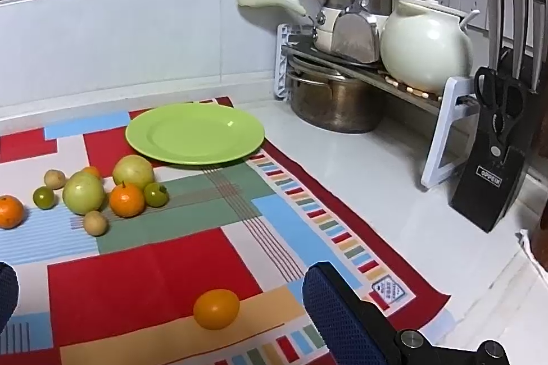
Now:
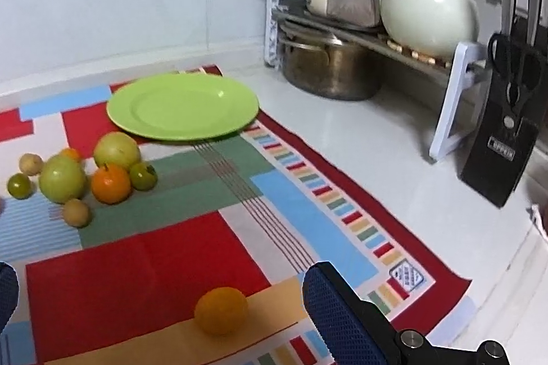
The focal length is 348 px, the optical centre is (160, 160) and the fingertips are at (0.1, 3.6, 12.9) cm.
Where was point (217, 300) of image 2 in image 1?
[213, 300]
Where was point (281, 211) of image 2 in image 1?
[277, 229]
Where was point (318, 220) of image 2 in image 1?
[310, 239]
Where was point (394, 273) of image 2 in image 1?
[376, 287]
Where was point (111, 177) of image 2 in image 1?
[128, 194]
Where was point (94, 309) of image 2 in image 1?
[106, 305]
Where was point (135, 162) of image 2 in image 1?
[149, 182]
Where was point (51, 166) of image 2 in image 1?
[74, 182]
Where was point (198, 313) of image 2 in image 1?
[196, 311]
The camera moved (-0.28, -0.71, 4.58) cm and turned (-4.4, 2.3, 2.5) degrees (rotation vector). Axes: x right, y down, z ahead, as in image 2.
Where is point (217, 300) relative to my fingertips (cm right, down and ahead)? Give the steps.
In image 1: (213, 300)
Lens distortion: small
Without the rotation = (213, 300) rotated by (4.4, -2.3, -2.5) degrees = (203, 267)
Shift in y = 267 - 300 = -33 px
Pixels from centre = 267 - 160 = 107 px
Depth = (focal length · move down - pixels from centre · move ahead) / shift = (348 · (-0.71) - 107 · 4.58) / (-33) = (-247.08 - 490.06) / (-33) = -737.14 / (-33) = 22.3 cm
Right of the camera ≈ 3.9 cm
Down from the camera ≈ 9.6 cm
Offset = (right, down, depth) - fingertips = (3.9, 9.6, 22.3) - (0.1, 3.6, 12.9) = (3.8, 6.0, 9.4) cm
Between the fingers? no
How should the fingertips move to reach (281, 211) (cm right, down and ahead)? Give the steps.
In image 1: (277, 229)
Lens distortion: small
Without the rotation = (277, 229) rotated by (4.4, -2.3, -2.5) degrees = (263, 196)
Shift in x = 263 - 281 = -18 px
Pixels from centre = 263 - 160 = 103 px
Depth = (focal length · move right - pixels from centre · move ahead) / shift = (348 · (-0.28) - 103 · 4.58) / (-18) = (-97.44 - 471.74) / (-18) = -569.18 / (-18) = 31.6 cm
Right of the camera ≈ 11.5 cm
Down from the camera ≈ 4.9 cm
Offset = (right, down, depth) - fingertips = (11.5, 4.9, 31.6) - (0.1, 3.6, 12.9) = (11.4, 1.3, 18.7) cm
Between the fingers? no
